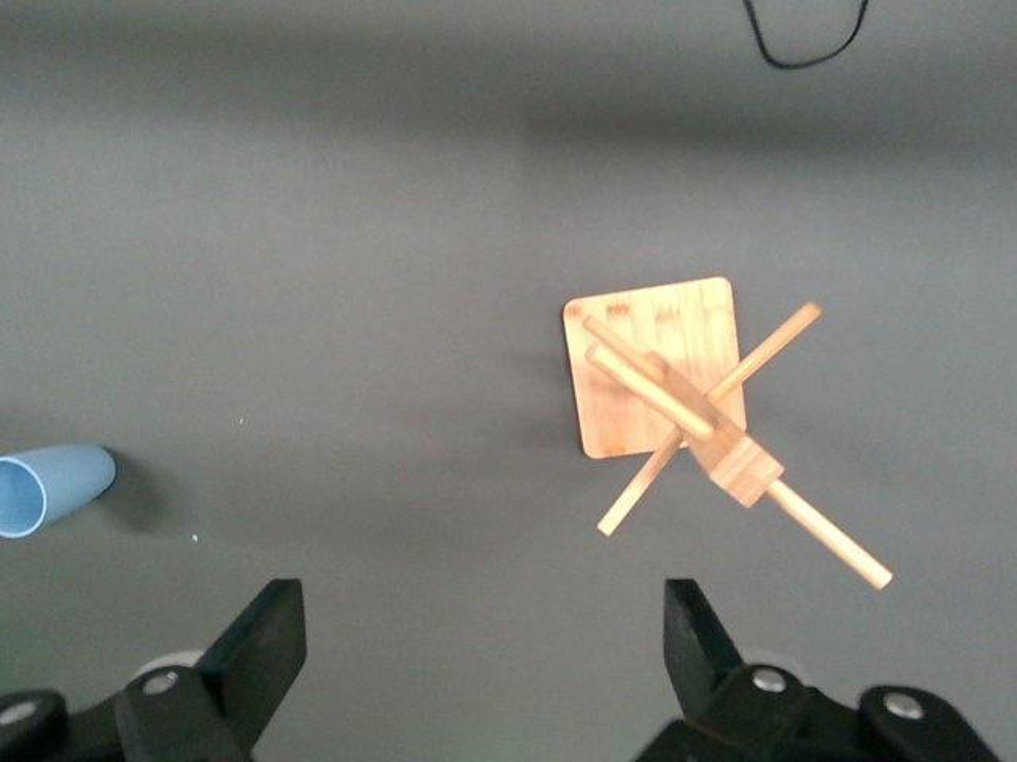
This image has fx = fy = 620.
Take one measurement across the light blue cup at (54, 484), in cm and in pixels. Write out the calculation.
Physical size ≈ 7.3 cm
Opposite edges: (48, 447), (60, 516)
Size in pixels = √((60 − 48)² + (516 − 447)²) = 70 px
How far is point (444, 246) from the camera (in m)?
0.610
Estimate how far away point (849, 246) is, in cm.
57.0
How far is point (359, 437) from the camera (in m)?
0.647
